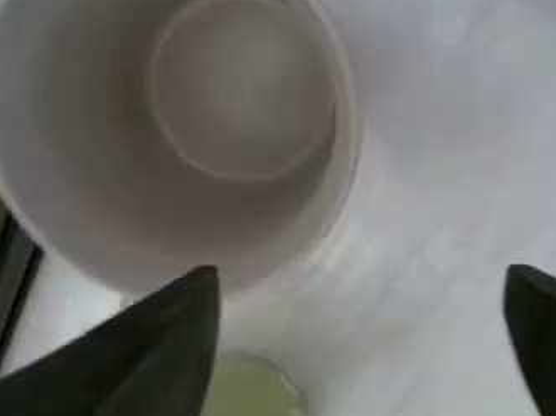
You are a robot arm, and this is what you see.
If we only count the gripper's forward direction, how far is the white mug at (165,115) from the fingertips? ~12.7 cm
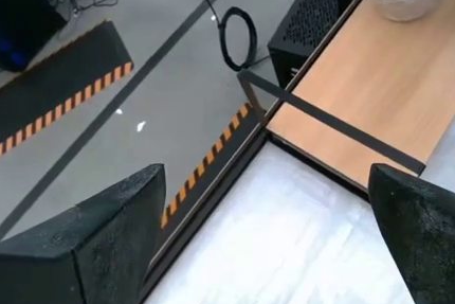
If we only count the gripper's forward direction, how far is the white mug at (406,5) from the fingertips? ~38.8 cm
